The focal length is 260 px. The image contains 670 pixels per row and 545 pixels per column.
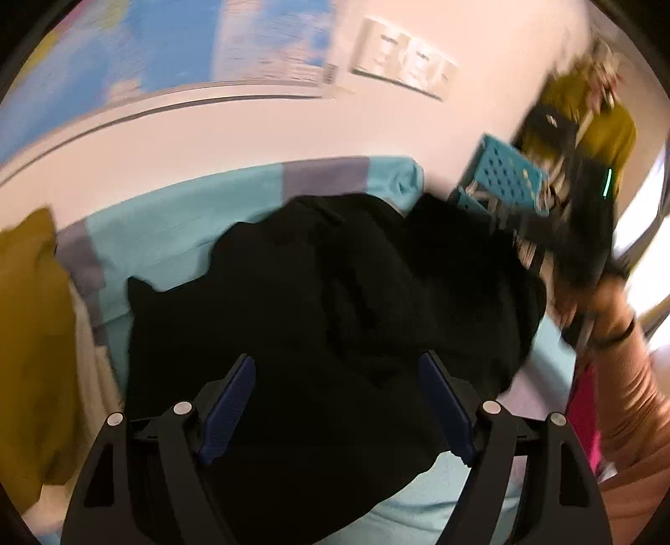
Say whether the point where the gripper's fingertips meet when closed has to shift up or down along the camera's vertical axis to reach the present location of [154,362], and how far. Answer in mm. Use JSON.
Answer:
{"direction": "down", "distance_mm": 25}

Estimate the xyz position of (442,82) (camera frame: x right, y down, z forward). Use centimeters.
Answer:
(19.9, -37.7, 33.8)

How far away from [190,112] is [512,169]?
0.81m

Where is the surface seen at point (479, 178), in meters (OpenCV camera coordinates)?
(0.473, -0.352, 0.702)

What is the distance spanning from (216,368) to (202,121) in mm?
241

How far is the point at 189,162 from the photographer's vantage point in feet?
0.75

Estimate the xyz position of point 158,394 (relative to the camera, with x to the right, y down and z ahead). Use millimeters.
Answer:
(-131, 81, 144)

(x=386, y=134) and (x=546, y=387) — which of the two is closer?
(x=546, y=387)

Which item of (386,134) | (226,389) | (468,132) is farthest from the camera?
(468,132)

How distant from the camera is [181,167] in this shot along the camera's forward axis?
0.23 metres

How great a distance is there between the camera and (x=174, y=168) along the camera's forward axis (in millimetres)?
221

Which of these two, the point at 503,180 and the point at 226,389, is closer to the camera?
the point at 226,389

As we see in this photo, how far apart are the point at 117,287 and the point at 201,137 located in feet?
0.59

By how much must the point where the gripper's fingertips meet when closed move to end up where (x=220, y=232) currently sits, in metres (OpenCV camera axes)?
(-0.140, -0.098, 0.153)

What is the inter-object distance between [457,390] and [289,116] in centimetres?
32.6

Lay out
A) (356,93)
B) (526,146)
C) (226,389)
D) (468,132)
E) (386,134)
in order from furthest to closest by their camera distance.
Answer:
(526,146) > (468,132) > (386,134) > (356,93) > (226,389)

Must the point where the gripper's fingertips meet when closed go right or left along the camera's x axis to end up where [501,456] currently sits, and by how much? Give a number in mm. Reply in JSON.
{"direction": "right", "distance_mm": 42}

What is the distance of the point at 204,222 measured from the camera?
274 millimetres

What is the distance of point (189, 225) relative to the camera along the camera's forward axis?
26.1 centimetres

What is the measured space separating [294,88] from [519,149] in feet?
3.59

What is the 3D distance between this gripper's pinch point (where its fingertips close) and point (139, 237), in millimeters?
253

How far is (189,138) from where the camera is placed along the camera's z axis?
208 millimetres

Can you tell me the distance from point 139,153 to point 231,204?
0.14 metres

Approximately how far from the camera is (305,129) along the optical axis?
295 millimetres

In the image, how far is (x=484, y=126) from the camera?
56.0 centimetres

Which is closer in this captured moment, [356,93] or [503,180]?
[356,93]

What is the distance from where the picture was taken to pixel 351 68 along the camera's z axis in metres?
0.25
